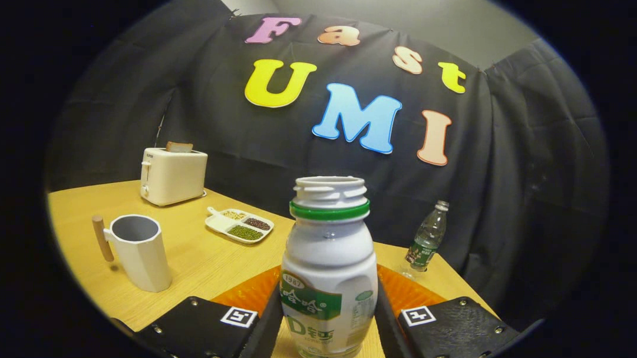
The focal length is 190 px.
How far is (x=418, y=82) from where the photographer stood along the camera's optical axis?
0.74 m

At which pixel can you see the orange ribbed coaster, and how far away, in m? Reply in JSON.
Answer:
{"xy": [415, 291], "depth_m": 0.085}

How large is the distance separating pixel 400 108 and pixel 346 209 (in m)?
0.84

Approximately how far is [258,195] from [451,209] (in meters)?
0.87

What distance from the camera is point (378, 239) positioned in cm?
76.5

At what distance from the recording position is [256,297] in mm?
86

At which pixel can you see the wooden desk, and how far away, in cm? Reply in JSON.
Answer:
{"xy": [197, 259], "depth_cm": 26.0}

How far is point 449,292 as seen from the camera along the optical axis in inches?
11.09

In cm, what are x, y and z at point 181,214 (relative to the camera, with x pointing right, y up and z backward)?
(-37.6, -10.3, -42.3)

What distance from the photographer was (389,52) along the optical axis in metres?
0.74

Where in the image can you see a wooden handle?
(102,239)

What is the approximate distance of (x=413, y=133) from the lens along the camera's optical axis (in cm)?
74.7

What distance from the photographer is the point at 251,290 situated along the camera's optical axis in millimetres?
93

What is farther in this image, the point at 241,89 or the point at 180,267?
the point at 241,89

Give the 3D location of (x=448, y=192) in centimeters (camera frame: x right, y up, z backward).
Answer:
(59.3, -6.1, -73.8)

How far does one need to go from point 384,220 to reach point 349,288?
0.74 m

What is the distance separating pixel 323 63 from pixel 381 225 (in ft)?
2.92

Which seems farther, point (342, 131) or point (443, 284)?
point (342, 131)

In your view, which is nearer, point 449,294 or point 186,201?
point 449,294

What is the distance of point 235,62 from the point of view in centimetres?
78.2
